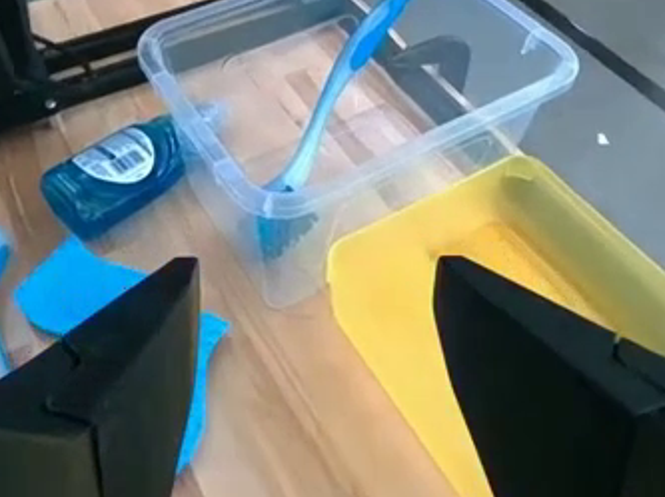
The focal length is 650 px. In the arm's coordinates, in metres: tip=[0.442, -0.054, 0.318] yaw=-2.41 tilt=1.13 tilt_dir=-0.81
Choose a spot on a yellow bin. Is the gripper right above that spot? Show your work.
Yellow bin: at (508, 220)
Spot straight below the gripper: below the picture
Offset right in the picture ≈ 0.159 m
Offset up in the picture ≈ 0.256 m
Picture right, in the arm's axes = (cos(yaw), sin(yaw)) = (cos(-2.41), sin(-2.41)) = (-0.744, -0.668)
Picture up, in the arm's axes = (-sin(yaw), cos(yaw)) = (0.668, -0.744)
Move = offset right × picture right + offset up × picture up = 0.159 × (-0.744, -0.668) + 0.256 × (0.668, -0.744) = (0.053, -0.297) m
New position = tip + move = (0.442, -0.054) + (0.053, -0.297) = (0.495, -0.351) m
Length of the move = √(0.053² + (-0.297)²) = 0.302 m
Lined up (within 0.02 m)? 0.302 ≥ 0.02, so no
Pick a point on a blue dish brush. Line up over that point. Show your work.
Blue dish brush: at (282, 232)
Spot straight below the gripper: below the picture
Offset right in the picture ≈ -0.013 m
Offset up in the picture ≈ 0.170 m
Picture right, in the arm's axes = (cos(yaw), sin(yaw)) = (cos(-2.41), sin(-2.41)) = (-0.744, -0.668)
Picture up, in the arm's axes = (-sin(yaw), cos(yaw)) = (0.668, -0.744)
Move = offset right × picture right + offset up × picture up = -0.013 × (-0.744, -0.668) + 0.170 × (0.668, -0.744) = (0.123, -0.118) m
New position = tip + move = (0.442, -0.054) + (0.123, -0.118) = (0.565, -0.172) m
Length of the move = √(0.123² + (-0.118)²) = 0.170 m
Lined up before the move (within 0.02 m)? 0.170 ≥ 0.02, so no
